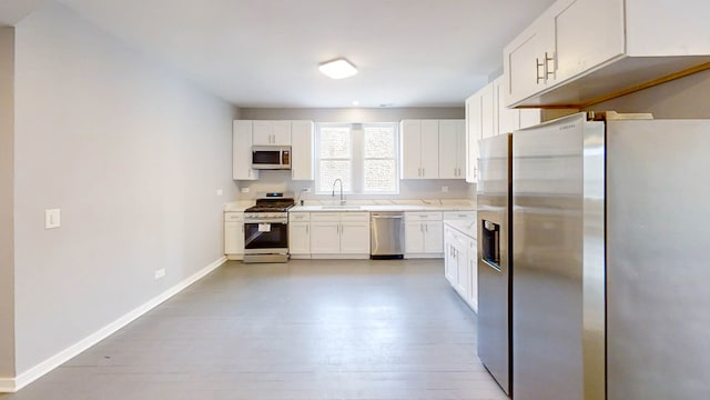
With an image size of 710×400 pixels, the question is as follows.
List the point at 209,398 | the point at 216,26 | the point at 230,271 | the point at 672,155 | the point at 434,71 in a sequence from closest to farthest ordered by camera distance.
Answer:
the point at 672,155 < the point at 209,398 < the point at 216,26 < the point at 434,71 < the point at 230,271

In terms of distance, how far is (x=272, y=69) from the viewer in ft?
13.7

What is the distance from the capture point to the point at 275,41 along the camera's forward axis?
3332 millimetres

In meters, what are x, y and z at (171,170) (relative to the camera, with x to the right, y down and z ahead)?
(-2.19, -0.35, 4.23)

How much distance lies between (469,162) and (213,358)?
354cm

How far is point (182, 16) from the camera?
282 centimetres

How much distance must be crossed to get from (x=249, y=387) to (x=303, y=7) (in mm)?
2726

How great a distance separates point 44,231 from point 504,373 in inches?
128

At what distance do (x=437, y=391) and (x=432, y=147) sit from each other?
15.0 ft

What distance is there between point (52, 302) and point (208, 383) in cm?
131

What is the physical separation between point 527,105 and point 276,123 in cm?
461

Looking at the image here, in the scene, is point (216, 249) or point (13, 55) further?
point (216, 249)

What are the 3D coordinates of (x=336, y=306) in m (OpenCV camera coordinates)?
(-0.20, 1.14, 3.80)

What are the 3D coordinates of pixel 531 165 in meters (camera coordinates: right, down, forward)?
(0.92, -0.18, 1.83)

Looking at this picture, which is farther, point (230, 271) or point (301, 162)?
point (301, 162)

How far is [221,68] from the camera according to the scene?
4145 mm

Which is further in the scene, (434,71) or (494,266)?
(434,71)

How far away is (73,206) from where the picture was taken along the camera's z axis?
9.03ft

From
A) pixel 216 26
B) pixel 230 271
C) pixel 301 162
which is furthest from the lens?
pixel 301 162

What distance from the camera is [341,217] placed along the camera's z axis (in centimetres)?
597

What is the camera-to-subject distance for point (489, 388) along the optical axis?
230 cm

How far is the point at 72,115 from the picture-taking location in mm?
2736

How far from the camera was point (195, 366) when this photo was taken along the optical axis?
8.52 feet
